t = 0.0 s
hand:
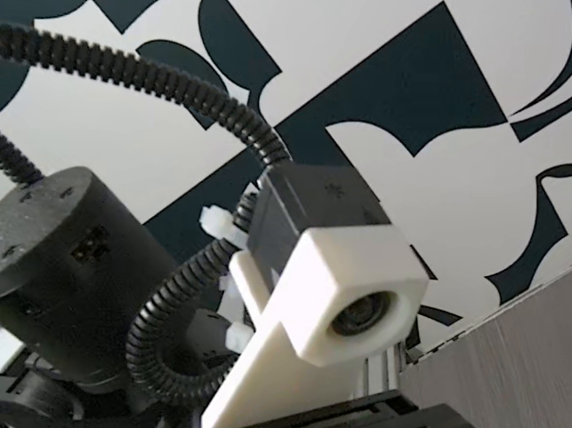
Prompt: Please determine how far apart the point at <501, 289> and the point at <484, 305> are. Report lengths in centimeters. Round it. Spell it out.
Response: Three centimetres.

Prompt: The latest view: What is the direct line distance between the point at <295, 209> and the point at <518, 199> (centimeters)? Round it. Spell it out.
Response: Fifty-seven centimetres.

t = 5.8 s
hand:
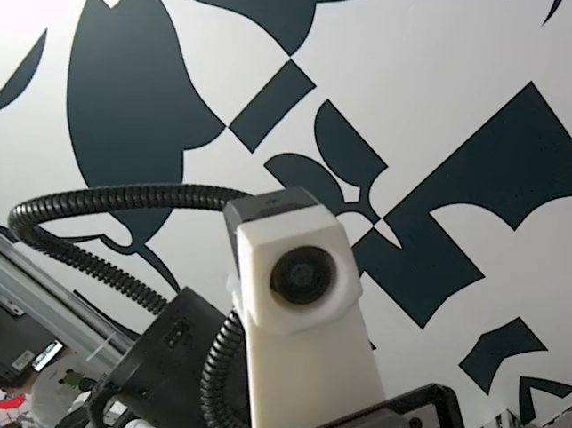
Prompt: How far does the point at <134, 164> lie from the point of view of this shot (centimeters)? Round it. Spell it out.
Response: Seventy centimetres.

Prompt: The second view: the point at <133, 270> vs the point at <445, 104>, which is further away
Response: The point at <133, 270>.

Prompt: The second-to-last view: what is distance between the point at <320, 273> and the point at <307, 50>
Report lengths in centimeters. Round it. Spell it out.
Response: Fifty centimetres.

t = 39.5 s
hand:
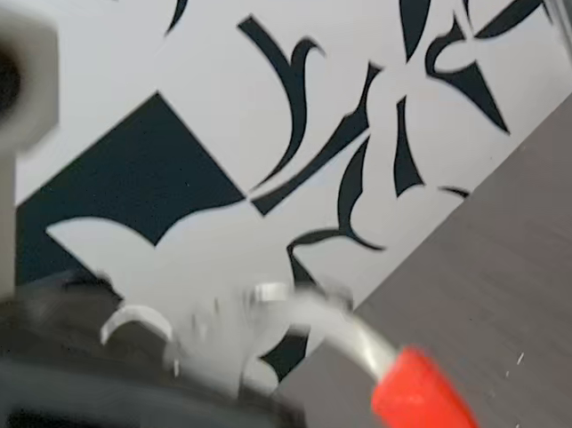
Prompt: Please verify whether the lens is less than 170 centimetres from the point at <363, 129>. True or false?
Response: True.

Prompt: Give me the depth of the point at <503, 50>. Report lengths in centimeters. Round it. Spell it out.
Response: Seventy-eight centimetres.

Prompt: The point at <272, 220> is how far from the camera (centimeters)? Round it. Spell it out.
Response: Seventy-four centimetres.

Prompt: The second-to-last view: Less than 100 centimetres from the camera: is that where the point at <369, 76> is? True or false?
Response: True.

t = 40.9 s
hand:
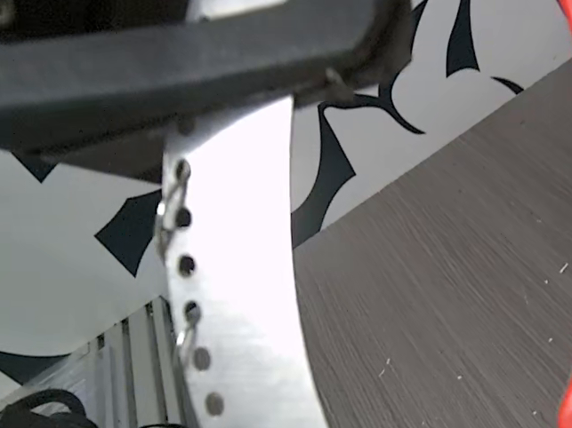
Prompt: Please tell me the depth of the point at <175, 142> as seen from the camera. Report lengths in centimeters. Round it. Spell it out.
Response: Twelve centimetres.

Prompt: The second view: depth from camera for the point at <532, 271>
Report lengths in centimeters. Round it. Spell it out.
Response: Sixty-four centimetres.

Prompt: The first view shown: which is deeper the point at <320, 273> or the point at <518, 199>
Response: The point at <518, 199>.

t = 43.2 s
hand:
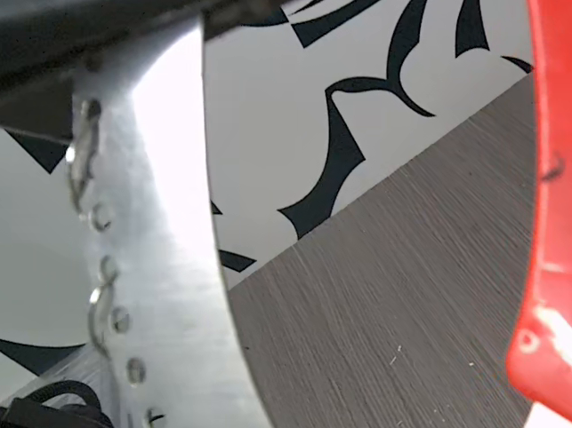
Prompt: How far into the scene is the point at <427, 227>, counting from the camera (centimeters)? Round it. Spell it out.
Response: Fifty-five centimetres.

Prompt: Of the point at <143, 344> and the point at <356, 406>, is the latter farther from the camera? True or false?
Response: True.

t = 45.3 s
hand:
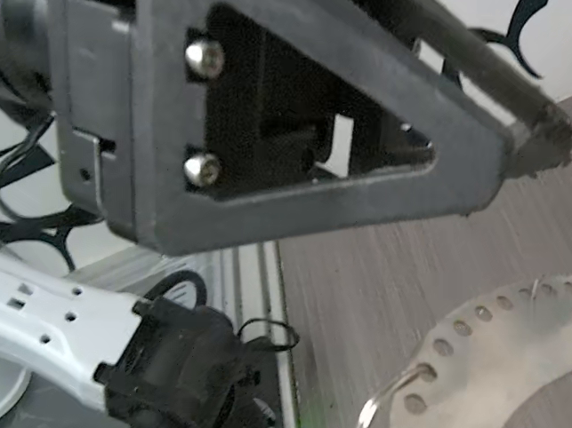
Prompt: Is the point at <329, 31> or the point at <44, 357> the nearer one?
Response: The point at <329, 31>.

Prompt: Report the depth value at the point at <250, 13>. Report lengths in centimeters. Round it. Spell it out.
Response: Thirteen centimetres.

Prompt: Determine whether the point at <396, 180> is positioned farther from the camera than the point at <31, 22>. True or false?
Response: False.

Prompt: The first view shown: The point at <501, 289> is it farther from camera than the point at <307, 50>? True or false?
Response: True.

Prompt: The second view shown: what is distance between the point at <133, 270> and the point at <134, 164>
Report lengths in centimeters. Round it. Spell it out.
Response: Twelve centimetres.

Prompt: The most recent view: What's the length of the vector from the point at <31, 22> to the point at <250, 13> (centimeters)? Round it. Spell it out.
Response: Eight centimetres.

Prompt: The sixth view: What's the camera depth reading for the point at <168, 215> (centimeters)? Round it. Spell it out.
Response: Fifteen centimetres.

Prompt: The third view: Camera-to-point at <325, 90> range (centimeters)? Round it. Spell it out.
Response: Seventy-two centimetres.

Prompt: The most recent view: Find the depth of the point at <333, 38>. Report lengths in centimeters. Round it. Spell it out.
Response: Thirteen centimetres.

